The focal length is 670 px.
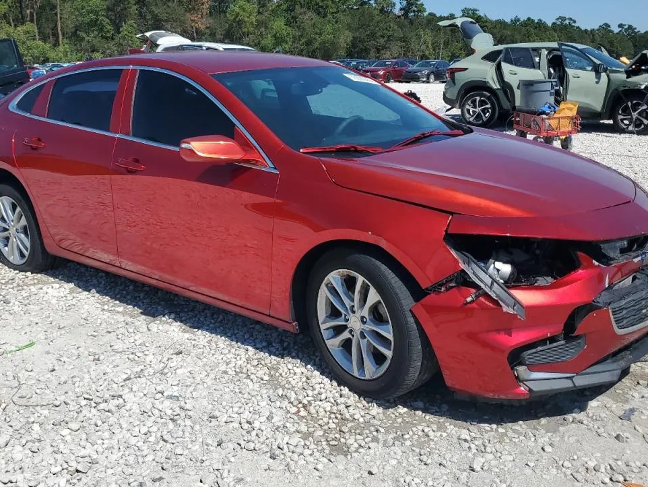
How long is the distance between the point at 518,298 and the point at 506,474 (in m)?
0.74

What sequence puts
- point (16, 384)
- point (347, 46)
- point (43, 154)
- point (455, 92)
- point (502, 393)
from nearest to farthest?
1. point (502, 393)
2. point (16, 384)
3. point (43, 154)
4. point (455, 92)
5. point (347, 46)

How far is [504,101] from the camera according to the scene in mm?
13286

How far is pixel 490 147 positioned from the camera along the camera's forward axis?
148 inches

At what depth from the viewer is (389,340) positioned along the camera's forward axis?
320 cm

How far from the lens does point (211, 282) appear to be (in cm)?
383

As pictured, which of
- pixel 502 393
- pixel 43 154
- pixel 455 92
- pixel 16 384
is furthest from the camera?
pixel 455 92

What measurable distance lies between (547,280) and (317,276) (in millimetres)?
1103

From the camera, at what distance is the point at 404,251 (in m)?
2.98

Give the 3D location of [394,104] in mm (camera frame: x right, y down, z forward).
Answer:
(460, -906, 4375)

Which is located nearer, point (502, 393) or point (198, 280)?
point (502, 393)

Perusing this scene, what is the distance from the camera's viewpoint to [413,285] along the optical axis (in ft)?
9.99

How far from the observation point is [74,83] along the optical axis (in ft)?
15.3

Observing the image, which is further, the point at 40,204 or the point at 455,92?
the point at 455,92

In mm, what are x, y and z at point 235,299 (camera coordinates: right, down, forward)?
(-497, 312, 3753)

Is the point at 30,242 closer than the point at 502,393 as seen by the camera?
No

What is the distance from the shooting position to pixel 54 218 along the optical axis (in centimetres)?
474

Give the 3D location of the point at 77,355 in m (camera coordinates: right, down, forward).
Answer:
(-1.45, 0.65, 3.91)

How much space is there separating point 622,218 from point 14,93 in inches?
175

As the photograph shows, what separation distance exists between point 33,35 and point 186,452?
71673 millimetres

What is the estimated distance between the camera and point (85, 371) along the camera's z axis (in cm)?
372

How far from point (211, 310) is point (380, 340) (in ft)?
5.37

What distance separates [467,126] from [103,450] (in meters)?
2.93
